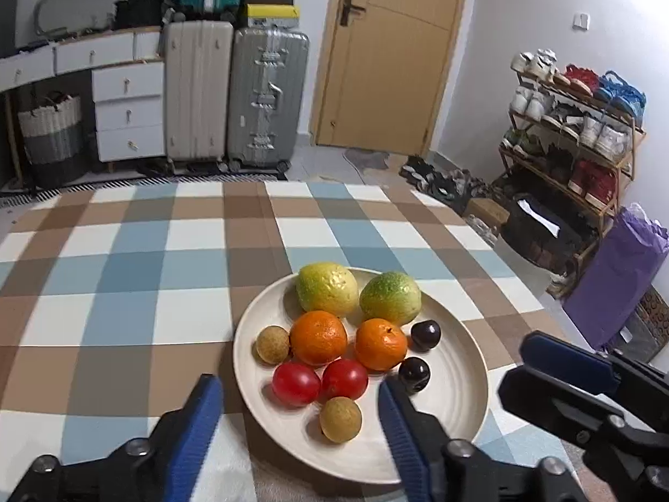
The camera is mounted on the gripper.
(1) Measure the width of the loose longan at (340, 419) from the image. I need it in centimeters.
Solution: 2.7 cm
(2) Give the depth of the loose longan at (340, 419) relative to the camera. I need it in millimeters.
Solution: 193 mm
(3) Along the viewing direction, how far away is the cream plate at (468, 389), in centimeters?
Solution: 24.0 cm
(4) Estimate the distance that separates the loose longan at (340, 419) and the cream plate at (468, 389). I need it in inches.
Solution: 4.8 in
